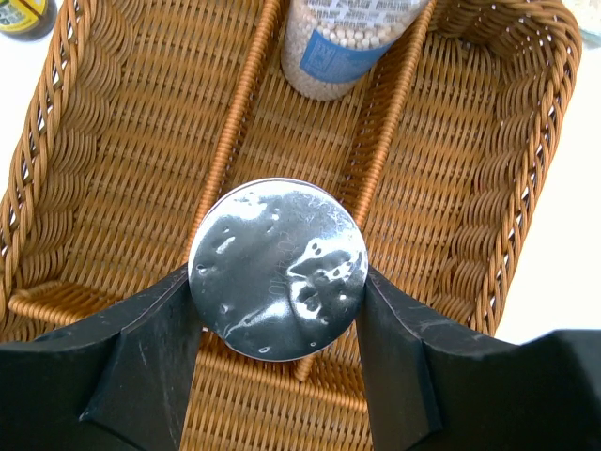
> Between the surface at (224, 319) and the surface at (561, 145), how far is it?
Somewhere around 30.8 centimetres.
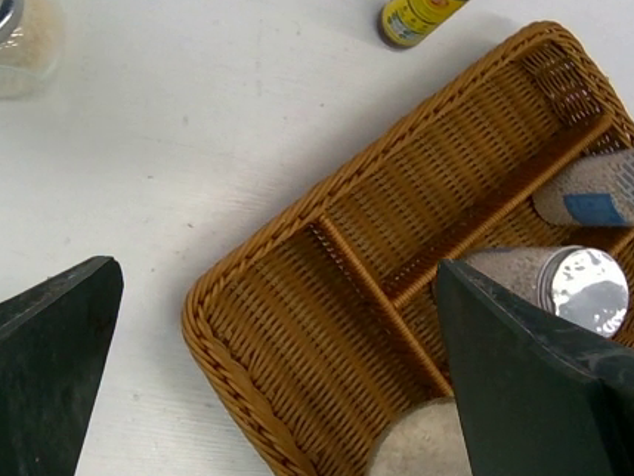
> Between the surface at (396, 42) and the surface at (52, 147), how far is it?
Somewhere around 28.6 centimetres.
